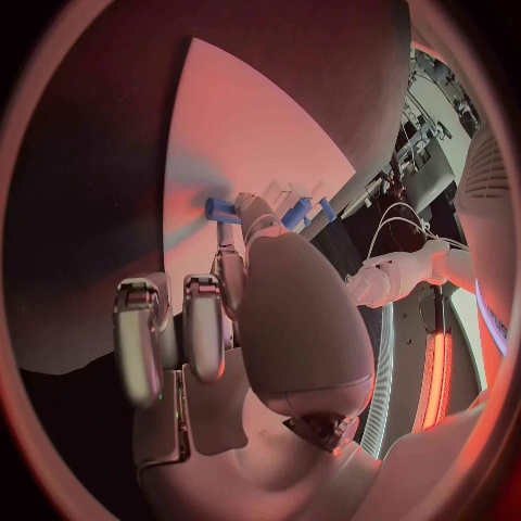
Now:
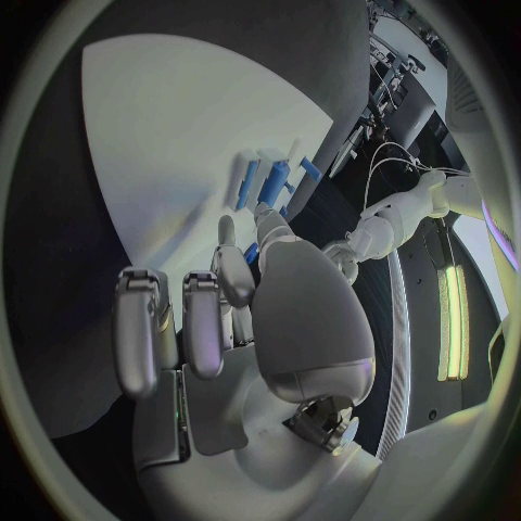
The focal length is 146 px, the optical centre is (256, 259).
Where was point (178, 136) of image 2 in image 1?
[237, 152]
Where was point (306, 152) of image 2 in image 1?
[326, 193]
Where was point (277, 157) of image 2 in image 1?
[303, 193]
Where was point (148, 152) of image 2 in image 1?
[212, 155]
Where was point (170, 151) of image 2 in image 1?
[228, 161]
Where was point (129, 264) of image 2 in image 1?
[162, 238]
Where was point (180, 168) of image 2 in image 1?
[230, 177]
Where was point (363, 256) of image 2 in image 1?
[357, 301]
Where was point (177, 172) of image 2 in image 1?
[227, 179]
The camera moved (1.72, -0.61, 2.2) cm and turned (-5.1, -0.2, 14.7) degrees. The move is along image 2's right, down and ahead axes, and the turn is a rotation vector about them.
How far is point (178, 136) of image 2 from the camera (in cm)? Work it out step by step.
Same point in image 1: (237, 152)
Lens distortion: too large to triangulate
Estimated depth ≈ 6.9 cm
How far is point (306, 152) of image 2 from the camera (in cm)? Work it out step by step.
Same point in image 1: (326, 193)
Lens distortion: too large to triangulate
Estimated depth ≈ 24.8 cm
